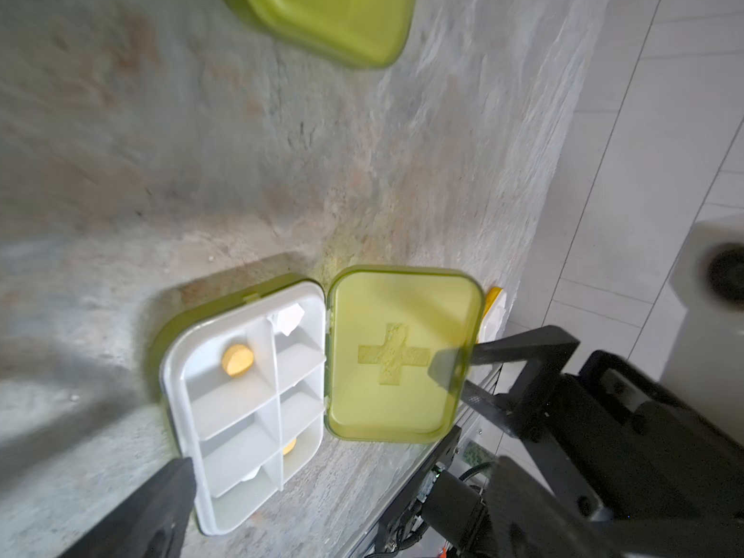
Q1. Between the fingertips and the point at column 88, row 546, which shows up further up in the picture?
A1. the fingertips

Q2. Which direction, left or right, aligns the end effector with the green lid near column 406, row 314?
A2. right

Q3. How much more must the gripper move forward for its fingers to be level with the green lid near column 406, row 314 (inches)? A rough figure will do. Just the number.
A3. 3

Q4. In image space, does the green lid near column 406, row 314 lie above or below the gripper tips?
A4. above

